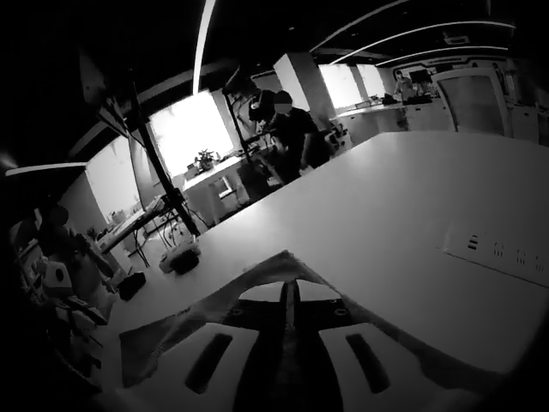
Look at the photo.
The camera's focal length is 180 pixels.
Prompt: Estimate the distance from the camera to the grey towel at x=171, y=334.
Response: 0.16 metres

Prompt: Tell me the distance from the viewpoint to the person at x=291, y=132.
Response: 1.89 metres

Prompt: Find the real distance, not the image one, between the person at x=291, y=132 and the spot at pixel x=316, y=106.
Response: 2.37 metres

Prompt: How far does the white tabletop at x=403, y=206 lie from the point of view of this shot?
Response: 0.25 metres

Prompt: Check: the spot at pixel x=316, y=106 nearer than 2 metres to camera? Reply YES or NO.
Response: NO

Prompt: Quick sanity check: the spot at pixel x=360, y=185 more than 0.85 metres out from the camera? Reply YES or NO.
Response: NO

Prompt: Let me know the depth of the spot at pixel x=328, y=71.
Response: 4.23 metres

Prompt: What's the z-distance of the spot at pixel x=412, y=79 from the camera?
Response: 3.25 metres

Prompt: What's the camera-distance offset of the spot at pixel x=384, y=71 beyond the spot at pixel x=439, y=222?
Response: 4.44 metres

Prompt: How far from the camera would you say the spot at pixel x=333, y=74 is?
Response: 4.30 metres

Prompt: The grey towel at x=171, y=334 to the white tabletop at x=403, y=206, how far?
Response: 0.40 metres

